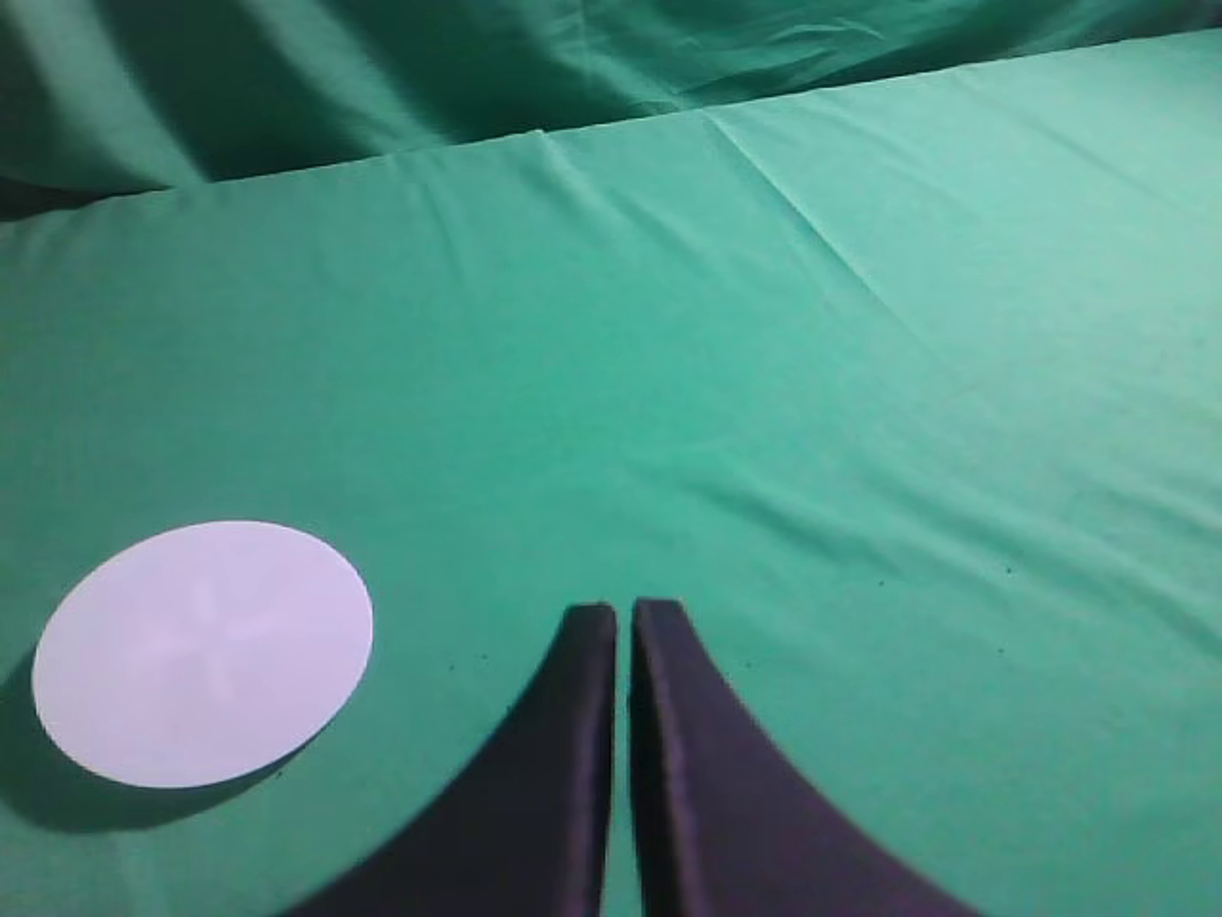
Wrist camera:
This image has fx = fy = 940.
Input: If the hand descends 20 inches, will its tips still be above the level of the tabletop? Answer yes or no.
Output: no
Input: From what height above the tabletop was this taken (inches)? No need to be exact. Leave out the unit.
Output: 12
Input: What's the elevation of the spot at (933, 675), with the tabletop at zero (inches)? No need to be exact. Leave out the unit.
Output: 0
